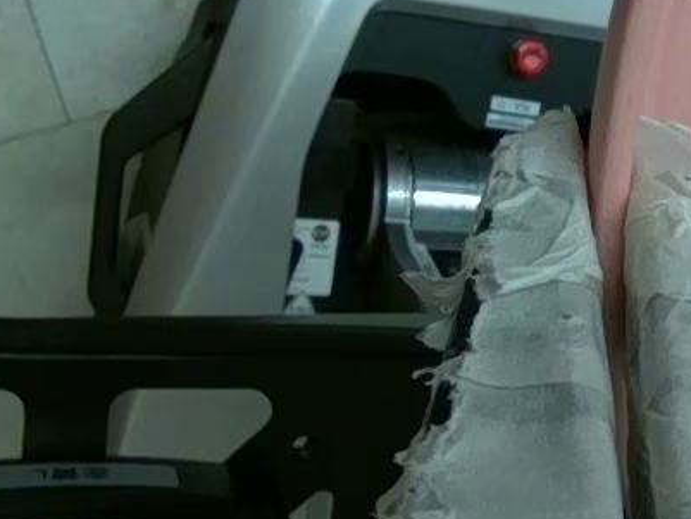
The surface at x=276, y=33 is at a depth of seventy-eight centimetres.
Relative to the camera, the surface at x=347, y=287 sits at a depth of eighty-eight centimetres.
The distance from the surface at x=347, y=287 to the surface at x=450, y=80 is eighteen centimetres.
Seen from the camera, the surface at x=145, y=75 lies at a depth of one hundred centimetres.
The surface at x=217, y=21 lies at roughly eighty centimetres from the camera.
The estimated depth of the surface at x=491, y=47 from the camera is eighty-one centimetres.
Seen from the camera, the surface at x=450, y=80 lies at a depth of eighty-one centimetres.
Measured from the camera, the surface at x=326, y=135 is eighty-three centimetres away.
